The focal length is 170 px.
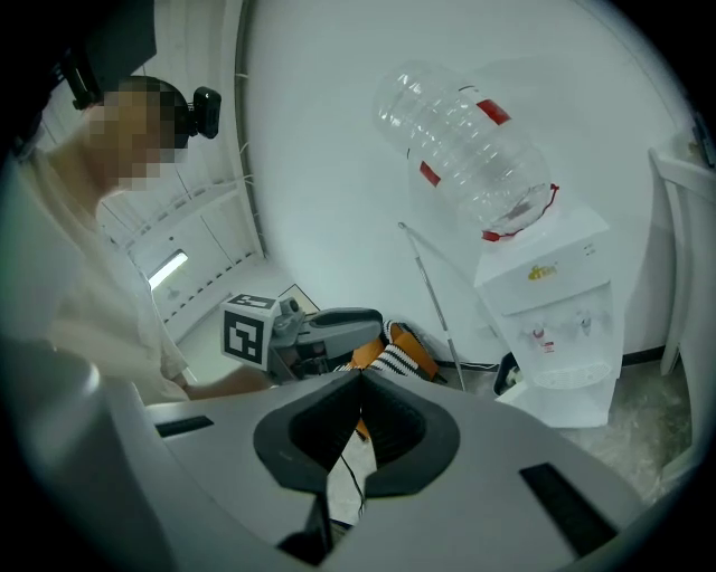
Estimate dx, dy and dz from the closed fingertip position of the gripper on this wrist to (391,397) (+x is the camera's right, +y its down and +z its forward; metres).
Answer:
(0.023, 0.004, -0.028)

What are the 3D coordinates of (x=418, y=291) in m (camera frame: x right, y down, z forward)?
(0.329, 0.014, 0.931)

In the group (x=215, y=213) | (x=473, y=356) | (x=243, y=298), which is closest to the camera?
(x=243, y=298)

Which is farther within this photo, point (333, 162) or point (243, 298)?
point (333, 162)

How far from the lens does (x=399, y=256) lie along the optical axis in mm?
870

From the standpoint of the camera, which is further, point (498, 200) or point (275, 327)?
point (498, 200)

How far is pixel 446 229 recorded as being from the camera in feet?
1.97

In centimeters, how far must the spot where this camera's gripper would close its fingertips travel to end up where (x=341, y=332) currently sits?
8.0

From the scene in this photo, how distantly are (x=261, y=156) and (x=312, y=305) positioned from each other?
2.42 meters

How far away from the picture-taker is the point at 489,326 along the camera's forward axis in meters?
0.72

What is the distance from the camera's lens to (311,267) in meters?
1.91

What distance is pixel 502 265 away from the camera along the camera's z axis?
292 mm

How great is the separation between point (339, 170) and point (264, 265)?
3.14m

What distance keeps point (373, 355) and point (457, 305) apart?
2.225 ft

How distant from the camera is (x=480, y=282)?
33.6cm

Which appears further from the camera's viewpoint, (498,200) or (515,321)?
(515,321)

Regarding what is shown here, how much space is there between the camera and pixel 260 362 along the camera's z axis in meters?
0.16

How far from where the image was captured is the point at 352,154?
25.67 inches

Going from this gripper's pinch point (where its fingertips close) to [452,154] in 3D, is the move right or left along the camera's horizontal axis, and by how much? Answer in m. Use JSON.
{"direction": "right", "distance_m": 0.197}

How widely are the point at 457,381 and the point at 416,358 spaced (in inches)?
15.71

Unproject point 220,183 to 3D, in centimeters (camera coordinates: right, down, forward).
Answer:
(-161.1, -121.1, 142.6)

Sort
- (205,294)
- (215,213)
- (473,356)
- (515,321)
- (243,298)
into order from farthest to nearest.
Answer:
(205,294) → (215,213) → (473,356) → (515,321) → (243,298)

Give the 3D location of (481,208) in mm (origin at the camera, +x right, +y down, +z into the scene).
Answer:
(269, -179, 309)

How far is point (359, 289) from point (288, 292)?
2171mm

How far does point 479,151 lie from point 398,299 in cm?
95.3

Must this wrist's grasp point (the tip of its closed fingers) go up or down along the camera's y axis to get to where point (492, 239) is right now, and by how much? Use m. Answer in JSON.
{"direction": "up", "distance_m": 0.166}

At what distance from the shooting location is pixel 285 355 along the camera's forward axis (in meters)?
0.17
